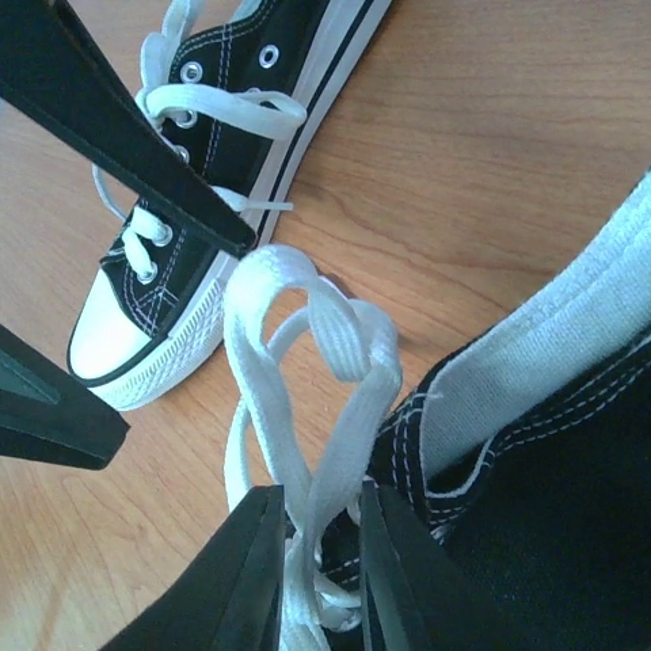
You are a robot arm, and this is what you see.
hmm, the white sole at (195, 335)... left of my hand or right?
left

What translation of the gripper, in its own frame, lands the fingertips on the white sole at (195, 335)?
left by 5.4 cm, down by 3.0 cm, forward by 12.8 cm

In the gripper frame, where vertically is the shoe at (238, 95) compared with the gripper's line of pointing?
up by 6.3 cm

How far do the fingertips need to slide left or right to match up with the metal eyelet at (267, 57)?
left by 2.3 cm

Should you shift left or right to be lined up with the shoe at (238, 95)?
left

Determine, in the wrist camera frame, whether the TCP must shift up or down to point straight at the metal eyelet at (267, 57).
up

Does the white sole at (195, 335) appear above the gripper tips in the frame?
yep

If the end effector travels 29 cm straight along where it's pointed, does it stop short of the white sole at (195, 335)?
nope

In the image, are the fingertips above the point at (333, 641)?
yep

